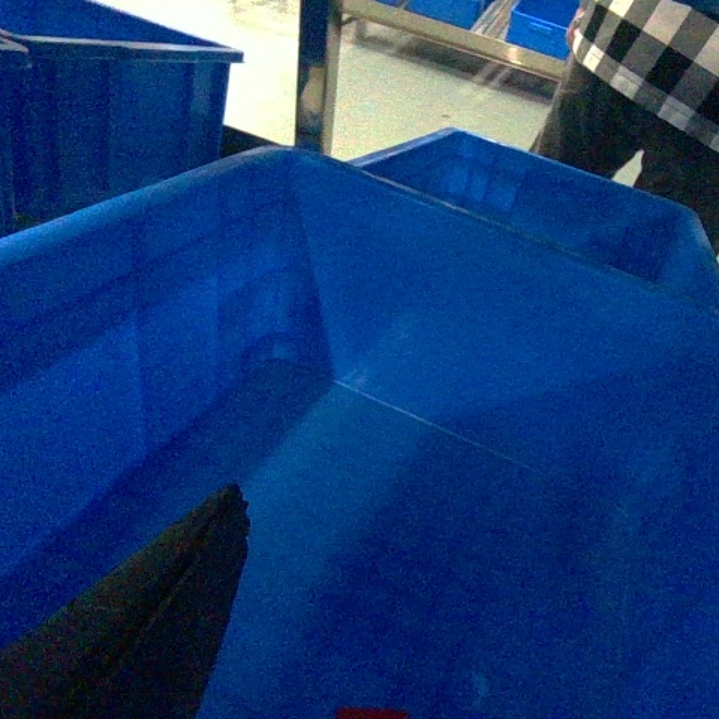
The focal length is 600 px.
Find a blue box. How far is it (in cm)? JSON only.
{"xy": [631, 231], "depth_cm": 77.0}
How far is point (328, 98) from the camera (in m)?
0.79
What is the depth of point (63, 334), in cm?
25.7
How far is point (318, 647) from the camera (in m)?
0.30
